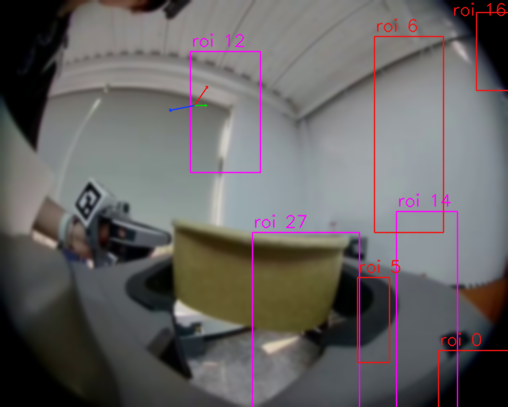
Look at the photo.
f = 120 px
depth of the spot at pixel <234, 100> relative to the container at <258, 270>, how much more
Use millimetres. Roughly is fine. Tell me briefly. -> Looks like 1162 mm.
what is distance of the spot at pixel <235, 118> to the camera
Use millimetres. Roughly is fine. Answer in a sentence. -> I'd estimate 1126 mm.
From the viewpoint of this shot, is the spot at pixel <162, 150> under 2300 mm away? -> yep
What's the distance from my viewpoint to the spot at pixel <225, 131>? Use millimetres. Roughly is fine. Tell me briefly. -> Estimated at 1259 mm.
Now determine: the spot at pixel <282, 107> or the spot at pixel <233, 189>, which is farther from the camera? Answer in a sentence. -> The spot at pixel <282, 107> is farther.
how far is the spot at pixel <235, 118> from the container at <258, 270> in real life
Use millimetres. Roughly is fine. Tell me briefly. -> Around 1417 mm, point to point.
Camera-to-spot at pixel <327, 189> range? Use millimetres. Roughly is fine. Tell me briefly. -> About 1260 mm.
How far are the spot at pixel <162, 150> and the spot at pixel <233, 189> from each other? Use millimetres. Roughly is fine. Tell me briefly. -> approx 789 mm
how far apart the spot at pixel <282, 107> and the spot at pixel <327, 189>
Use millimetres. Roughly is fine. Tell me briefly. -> Somewhere around 1272 mm.
